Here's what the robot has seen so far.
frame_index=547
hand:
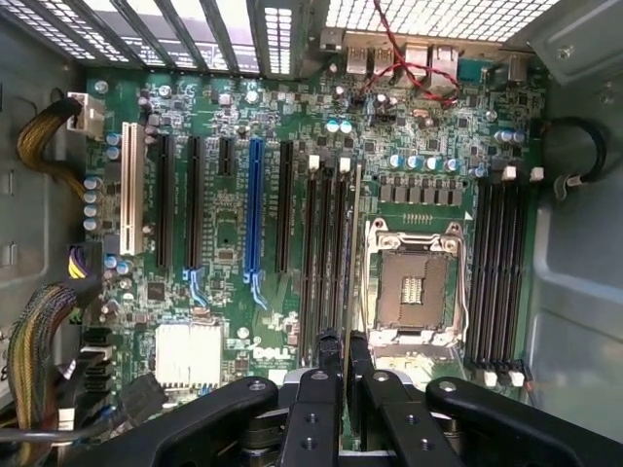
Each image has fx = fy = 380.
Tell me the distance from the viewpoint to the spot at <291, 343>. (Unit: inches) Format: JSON {"estimate_in": 10.9}
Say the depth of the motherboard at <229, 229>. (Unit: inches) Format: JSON {"estimate_in": 10.6}
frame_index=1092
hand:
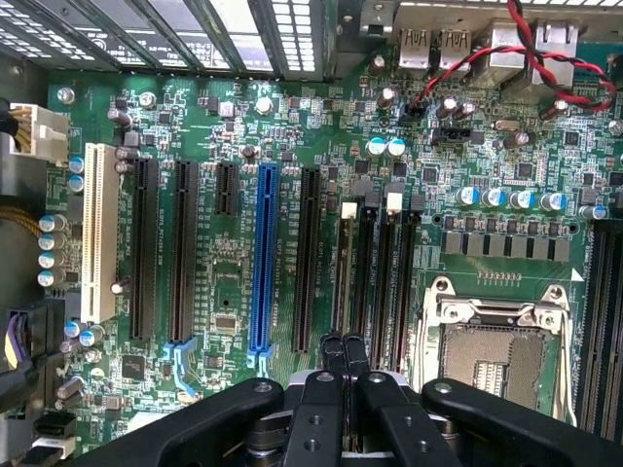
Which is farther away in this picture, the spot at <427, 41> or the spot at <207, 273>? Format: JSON {"estimate": "spot at <207, 273>"}
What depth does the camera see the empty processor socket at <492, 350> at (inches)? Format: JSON {"estimate_in": 7.4}
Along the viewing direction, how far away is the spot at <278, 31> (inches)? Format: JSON {"estimate_in": 5.4}
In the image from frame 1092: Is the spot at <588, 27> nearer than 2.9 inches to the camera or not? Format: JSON {"estimate": false}
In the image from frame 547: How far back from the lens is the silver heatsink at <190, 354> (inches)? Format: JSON {"estimate_in": 10.4}
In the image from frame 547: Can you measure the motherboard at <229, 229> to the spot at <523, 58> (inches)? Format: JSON {"estimate_in": 8.9}
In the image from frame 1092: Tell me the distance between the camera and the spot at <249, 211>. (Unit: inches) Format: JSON {"estimate_in": 7.6}
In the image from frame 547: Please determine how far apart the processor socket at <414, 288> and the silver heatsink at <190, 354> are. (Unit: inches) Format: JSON {"estimate_in": 6.5}
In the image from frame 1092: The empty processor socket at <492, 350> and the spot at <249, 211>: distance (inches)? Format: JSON {"estimate_in": 5.5}
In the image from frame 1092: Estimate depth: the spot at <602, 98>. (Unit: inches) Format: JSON {"estimate_in": 7.2}
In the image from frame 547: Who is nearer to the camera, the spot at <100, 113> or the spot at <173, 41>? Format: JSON {"estimate": "spot at <173, 41>"}
